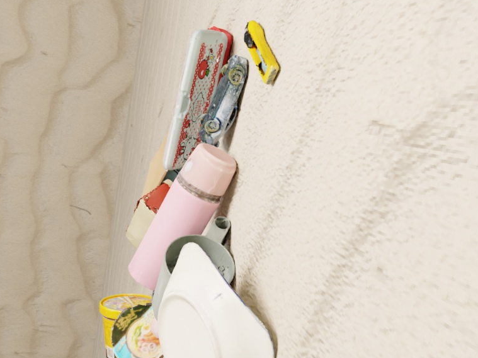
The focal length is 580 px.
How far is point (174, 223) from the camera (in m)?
0.725
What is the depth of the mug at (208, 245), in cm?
71.4
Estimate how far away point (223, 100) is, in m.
0.736
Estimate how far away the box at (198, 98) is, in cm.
85.4
